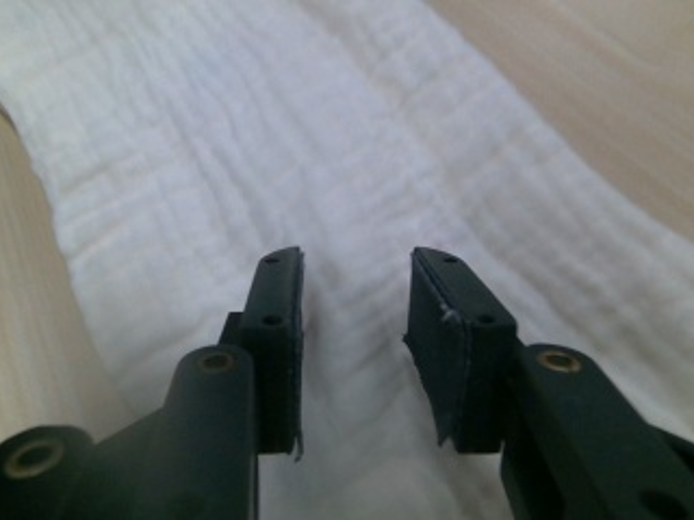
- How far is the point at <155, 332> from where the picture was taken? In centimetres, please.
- 12.2 centimetres
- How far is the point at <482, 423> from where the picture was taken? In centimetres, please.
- 7.4 centimetres
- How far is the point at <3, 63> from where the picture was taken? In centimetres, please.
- 16.8 centimetres
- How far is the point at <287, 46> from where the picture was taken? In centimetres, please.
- 16.1 centimetres
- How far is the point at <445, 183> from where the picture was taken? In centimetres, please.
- 13.5 centimetres
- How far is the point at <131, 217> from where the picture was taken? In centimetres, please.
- 13.7 centimetres
